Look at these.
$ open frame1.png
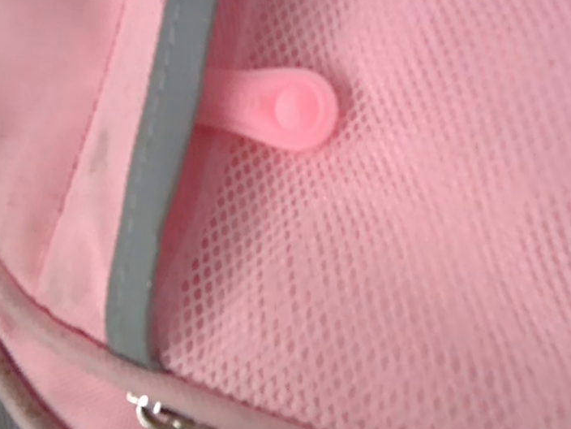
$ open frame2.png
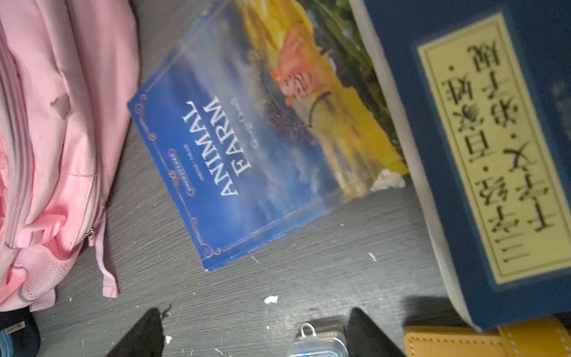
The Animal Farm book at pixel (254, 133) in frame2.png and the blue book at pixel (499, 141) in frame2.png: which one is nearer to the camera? Closer: the blue book
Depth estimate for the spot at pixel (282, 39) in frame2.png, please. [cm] It's about 15.3 cm away.
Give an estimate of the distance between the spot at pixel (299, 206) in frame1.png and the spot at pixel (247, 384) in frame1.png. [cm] 2.6 cm or so.
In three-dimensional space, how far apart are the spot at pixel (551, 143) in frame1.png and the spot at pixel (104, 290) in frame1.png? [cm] Around 7.3 cm, point to point.
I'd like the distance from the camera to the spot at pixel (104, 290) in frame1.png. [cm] Close to 9.3 cm.
